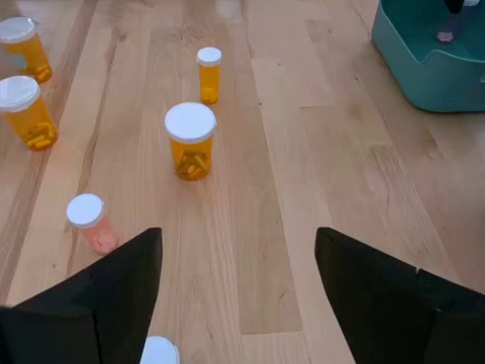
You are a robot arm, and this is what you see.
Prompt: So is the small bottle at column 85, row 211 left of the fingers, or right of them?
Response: left

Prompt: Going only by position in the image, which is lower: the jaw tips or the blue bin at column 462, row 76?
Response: the jaw tips

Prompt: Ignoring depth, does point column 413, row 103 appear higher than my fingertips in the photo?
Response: yes

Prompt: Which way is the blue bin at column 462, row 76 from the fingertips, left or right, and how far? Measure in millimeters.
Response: 254 millimeters to the right

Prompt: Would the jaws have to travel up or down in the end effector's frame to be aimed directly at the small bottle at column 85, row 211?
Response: down

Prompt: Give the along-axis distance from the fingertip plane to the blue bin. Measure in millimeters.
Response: ~258 millimeters

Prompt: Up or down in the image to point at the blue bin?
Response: up

